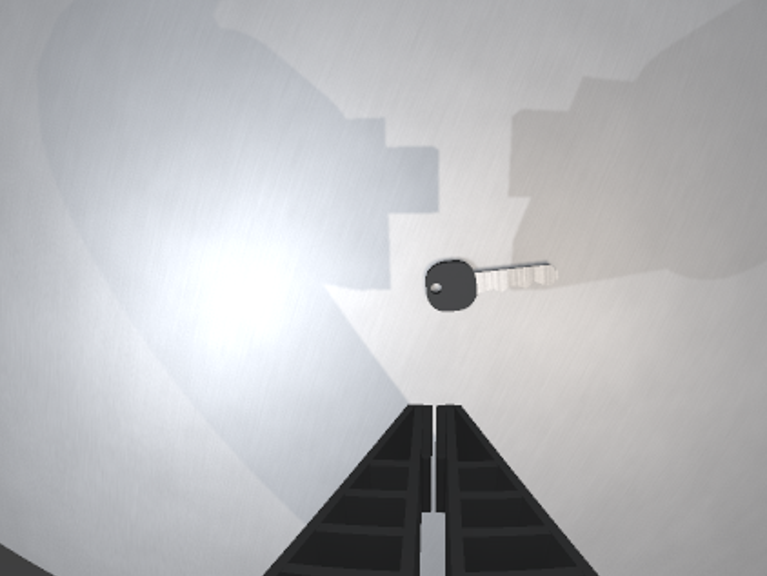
- What's the forward offset of the key at x=475, y=282 from the fingertips along the tool axis in m? Number only.
= 0.070
- gripper pushed 0.03 m where it points... still short of point x=66, y=271? Return a boolean.
= true
- pointing at the key at x=475, y=282: required horizontal and vertical move
(in m)
= right: 0.014, up: 0.013
- Estimate the left/right move needed to align the gripper with point x=66, y=271. (in m)
= left: 0.154
- Up or down relative to the camera picture to get the arm pointing at point x=66, y=271?
= up
